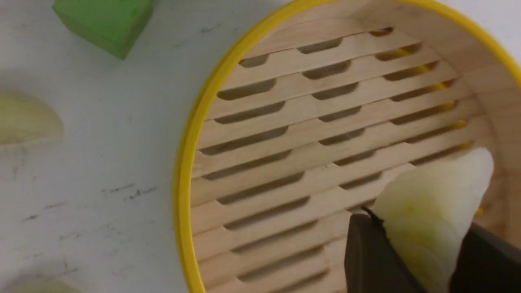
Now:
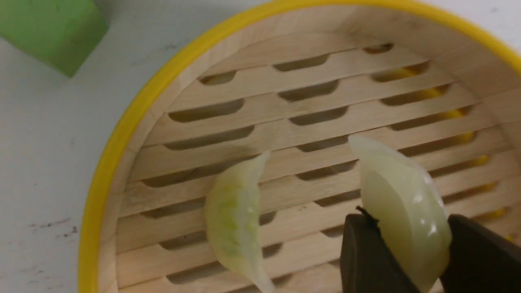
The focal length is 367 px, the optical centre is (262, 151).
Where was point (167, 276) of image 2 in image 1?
[223, 225]
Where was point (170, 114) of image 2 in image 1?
[217, 93]
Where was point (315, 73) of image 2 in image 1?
[331, 55]
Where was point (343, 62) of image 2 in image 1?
[354, 45]
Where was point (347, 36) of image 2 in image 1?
[357, 22]
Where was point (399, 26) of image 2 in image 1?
[400, 14]
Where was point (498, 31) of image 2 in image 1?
[474, 11]
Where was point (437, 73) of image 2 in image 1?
[428, 53]
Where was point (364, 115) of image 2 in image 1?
[371, 89]
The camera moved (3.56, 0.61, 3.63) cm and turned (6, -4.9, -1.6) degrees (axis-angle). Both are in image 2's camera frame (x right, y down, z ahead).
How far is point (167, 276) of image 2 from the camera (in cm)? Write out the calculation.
Match in image 1: (223, 225)
Lens distortion: small
Without the rotation = (223, 225) rotated by (-6, 4.9, 1.6) degrees = (251, 265)
Parallax in x = 251 - 167 = 84 px
Pixels from centre = 251 - 262 = -11 px
Depth = (focal length × move right - pixels from centre × move ahead) / parallax = (367 × 3.56 - (-11) × 3.63) / 84 = (1306.52 - (-39.93)) / 84 = 1346.45 / 84 = 16.0 cm
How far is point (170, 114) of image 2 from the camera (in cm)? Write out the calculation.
Match in image 1: (217, 93)
Lens distortion: small
Without the rotation = (217, 93) rotated by (-6, 4.9, 1.6) degrees = (250, 131)
Parallax in x = 250 - 170 = 80 px
Pixels from centre = 250 - 262 = -12 px
Depth = (focal length × move right - pixels from centre × move ahead) / parallax = (367 × 3.56 - (-12) × 3.63) / 80 = (1306.52 - (-43.56)) / 80 = 1350.08 / 80 = 16.9 cm
